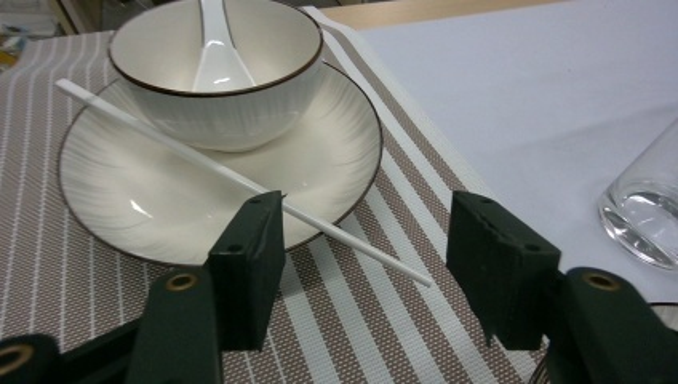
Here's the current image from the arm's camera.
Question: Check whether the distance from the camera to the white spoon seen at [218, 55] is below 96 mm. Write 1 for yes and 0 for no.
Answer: 0

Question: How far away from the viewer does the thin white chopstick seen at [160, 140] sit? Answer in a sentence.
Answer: In camera coordinates, the thin white chopstick seen at [160, 140] has a depth of 187 mm.

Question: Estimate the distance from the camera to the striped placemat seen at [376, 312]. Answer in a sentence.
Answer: Relative to the camera, the striped placemat seen at [376, 312] sits at a depth of 177 mm.

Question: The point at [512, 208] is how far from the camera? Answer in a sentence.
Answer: Measured from the camera, the point at [512, 208] is 223 mm away.

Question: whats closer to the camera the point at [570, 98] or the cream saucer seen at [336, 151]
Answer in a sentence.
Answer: Looking at the point at [570, 98] and the cream saucer seen at [336, 151], what sits nearer the lens is the cream saucer seen at [336, 151].

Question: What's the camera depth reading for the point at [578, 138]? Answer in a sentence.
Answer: The distance from the camera to the point at [578, 138] is 270 mm.

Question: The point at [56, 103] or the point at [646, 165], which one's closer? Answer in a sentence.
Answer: Of the point at [646, 165] and the point at [56, 103], nearest the camera position is the point at [646, 165].

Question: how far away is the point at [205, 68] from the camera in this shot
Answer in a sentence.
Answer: The z-distance from the camera to the point at [205, 68] is 218 mm.

